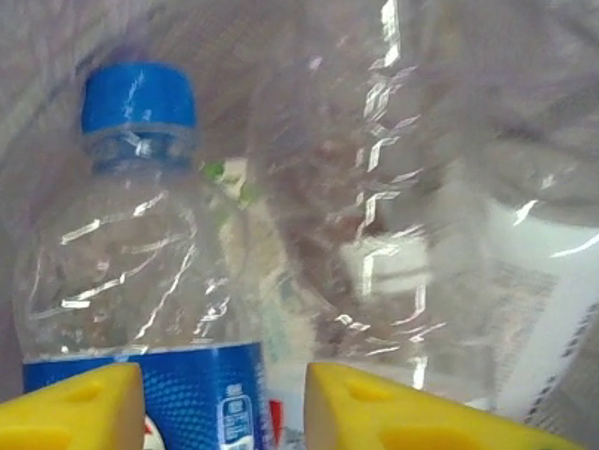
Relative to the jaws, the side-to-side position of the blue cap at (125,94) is 24 mm to the left.
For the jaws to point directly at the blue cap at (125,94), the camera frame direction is up.
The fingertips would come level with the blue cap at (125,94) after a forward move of 73 mm.
